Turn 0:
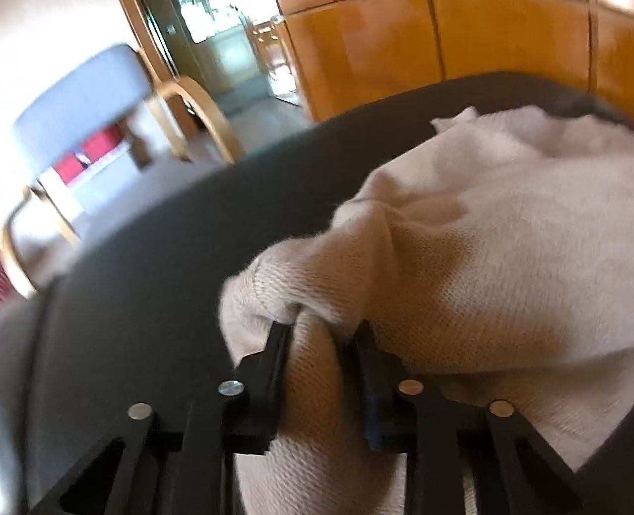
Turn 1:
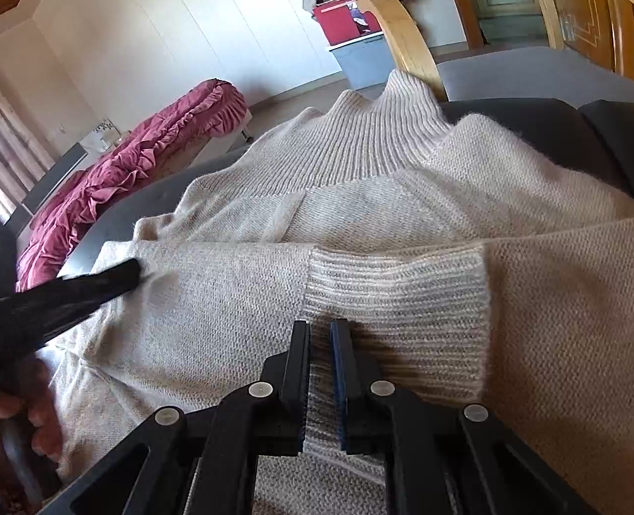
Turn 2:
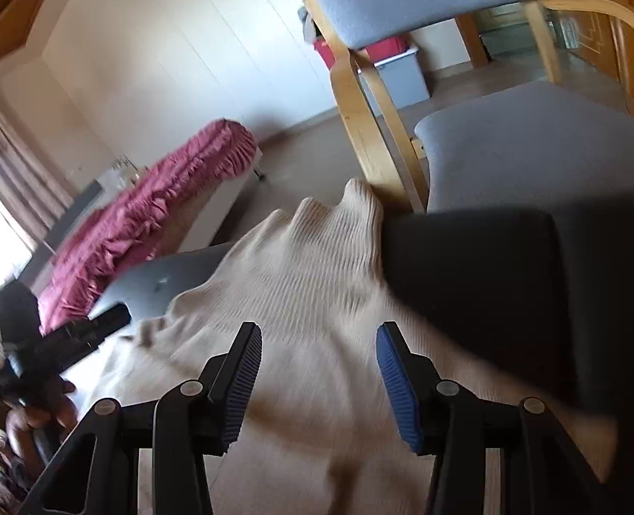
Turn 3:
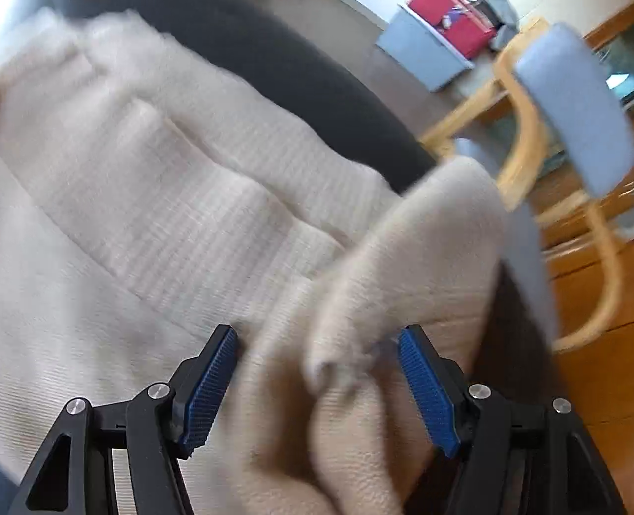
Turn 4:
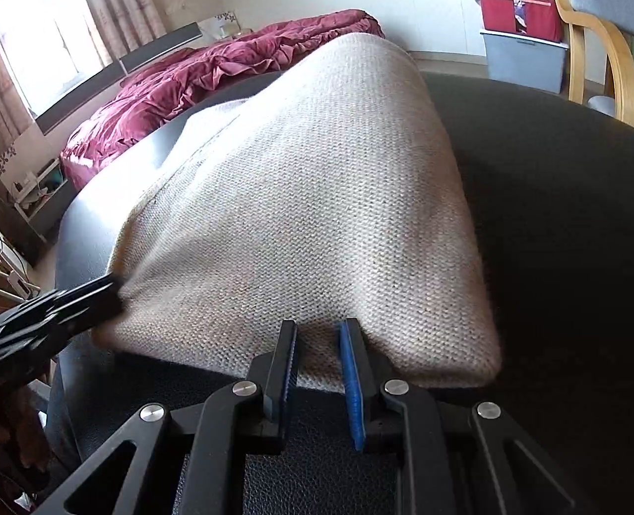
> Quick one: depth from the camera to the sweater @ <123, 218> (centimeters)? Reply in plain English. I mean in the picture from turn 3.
I'd estimate 11.8 cm.
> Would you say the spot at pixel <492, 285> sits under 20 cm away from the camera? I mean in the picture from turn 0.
Yes.
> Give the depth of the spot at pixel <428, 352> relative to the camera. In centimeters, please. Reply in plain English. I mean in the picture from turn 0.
10.6 cm, roughly.
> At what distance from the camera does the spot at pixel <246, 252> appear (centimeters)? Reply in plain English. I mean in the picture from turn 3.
It's about 13.9 cm away.
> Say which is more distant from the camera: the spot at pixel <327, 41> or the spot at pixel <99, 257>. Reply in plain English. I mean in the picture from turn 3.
The spot at pixel <327, 41>, I'd say.
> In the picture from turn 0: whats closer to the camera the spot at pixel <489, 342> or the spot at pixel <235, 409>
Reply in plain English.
The spot at pixel <235, 409> is closer to the camera.
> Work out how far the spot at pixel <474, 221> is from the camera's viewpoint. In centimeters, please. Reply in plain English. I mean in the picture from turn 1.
12.6 cm.
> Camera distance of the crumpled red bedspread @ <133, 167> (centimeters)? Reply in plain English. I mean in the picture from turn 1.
The depth is 104.7 cm.
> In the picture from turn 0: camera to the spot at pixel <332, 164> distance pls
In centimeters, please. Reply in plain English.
Looks like 28.7 cm.
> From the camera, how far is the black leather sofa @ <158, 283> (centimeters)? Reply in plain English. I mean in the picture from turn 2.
Maybe 46.4 cm.
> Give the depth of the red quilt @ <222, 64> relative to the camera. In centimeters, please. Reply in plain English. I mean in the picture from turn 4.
86.6 cm from the camera.
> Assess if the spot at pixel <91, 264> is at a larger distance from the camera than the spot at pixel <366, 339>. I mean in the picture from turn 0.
Yes.
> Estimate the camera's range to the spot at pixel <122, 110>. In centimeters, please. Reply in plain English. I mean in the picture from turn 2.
Roughly 250.7 cm from the viewpoint.
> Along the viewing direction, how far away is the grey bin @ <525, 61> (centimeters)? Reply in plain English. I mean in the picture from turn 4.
I'd estimate 123.9 cm.
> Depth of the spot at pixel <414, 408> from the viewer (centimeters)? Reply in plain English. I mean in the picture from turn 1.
The depth is 6.9 cm.
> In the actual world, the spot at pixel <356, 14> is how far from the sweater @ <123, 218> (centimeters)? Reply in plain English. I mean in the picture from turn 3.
239.0 cm
